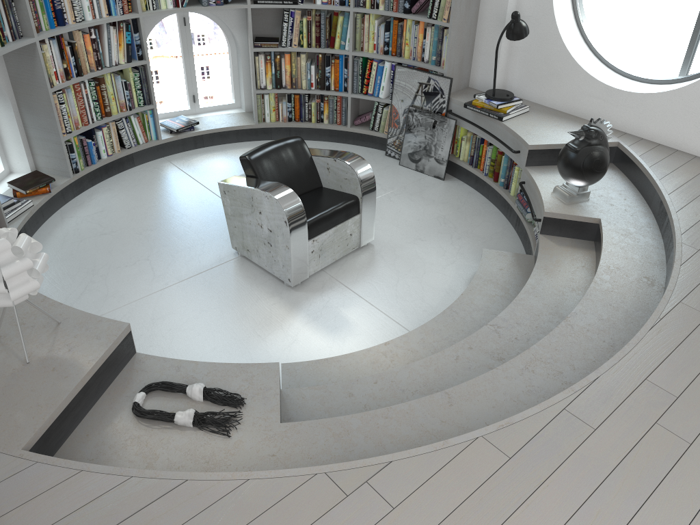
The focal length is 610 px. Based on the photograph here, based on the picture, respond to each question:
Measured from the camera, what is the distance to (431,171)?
5.43m

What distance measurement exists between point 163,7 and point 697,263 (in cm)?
441

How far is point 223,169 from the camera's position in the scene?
5.47 meters

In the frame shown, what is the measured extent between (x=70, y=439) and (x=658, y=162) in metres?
3.93

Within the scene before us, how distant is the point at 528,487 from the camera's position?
2025 millimetres

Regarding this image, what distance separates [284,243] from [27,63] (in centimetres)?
241

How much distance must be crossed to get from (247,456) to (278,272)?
6.01 feet

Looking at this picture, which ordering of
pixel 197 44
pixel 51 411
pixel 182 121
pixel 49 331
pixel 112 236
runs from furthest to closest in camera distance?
pixel 197 44 > pixel 182 121 > pixel 112 236 > pixel 49 331 > pixel 51 411

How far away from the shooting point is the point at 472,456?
2122mm

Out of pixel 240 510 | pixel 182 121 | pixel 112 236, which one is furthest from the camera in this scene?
pixel 182 121

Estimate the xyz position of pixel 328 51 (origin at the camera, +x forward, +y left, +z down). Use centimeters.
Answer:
(554, 20, -176)

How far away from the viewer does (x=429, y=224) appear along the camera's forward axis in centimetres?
475

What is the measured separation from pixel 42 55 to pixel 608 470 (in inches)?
174

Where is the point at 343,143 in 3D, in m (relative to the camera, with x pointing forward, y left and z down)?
(6.00, 0.06, -1.00)

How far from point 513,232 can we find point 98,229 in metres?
3.17

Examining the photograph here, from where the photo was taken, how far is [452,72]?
203 inches

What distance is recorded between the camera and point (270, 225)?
12.7ft

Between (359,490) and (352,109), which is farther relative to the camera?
(352,109)

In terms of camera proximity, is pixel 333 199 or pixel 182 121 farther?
pixel 182 121

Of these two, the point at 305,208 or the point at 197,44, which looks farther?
the point at 197,44

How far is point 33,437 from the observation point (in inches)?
84.8

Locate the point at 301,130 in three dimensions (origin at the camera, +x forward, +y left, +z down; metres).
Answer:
(5.98, 0.48, -1.13)

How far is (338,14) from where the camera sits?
5.42 metres
